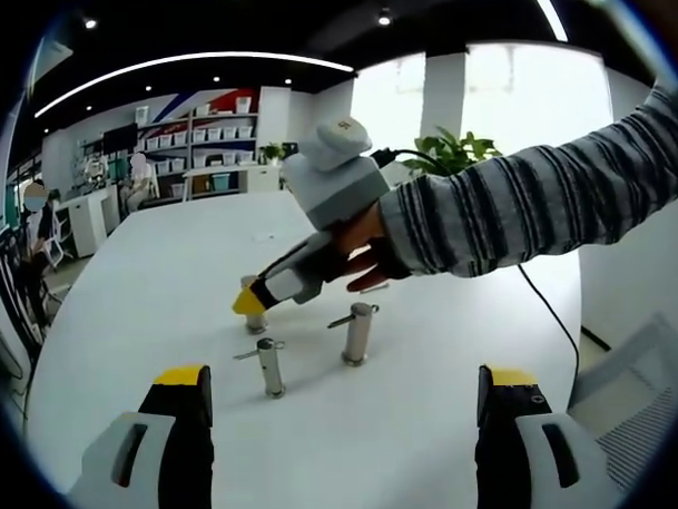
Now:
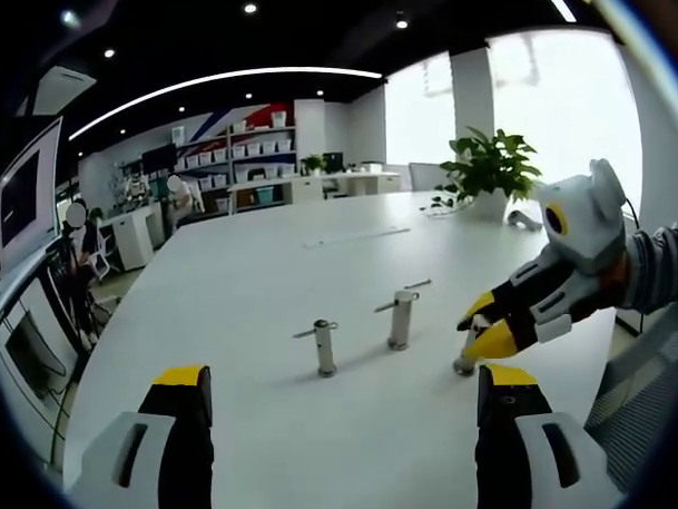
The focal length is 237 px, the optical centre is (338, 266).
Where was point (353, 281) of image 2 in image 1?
hidden
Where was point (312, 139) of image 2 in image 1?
[273, 128]
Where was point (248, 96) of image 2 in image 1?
[216, 79]
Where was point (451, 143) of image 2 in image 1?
[416, 141]
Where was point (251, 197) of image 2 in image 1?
[206, 184]
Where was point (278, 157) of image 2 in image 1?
[238, 144]
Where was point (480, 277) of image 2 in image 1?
[440, 282]
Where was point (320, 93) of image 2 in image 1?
[288, 81]
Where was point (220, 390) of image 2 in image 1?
hidden
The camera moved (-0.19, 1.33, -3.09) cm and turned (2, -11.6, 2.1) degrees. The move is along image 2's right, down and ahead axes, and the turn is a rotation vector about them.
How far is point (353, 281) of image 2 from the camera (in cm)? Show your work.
Match in image 1: hidden, so can't triangulate
Estimated depth ≈ 38.7 cm
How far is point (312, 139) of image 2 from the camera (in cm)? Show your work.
Match in image 1: (273, 128)
Lens distortion: too large to triangulate
Estimated depth ≈ 499.2 cm
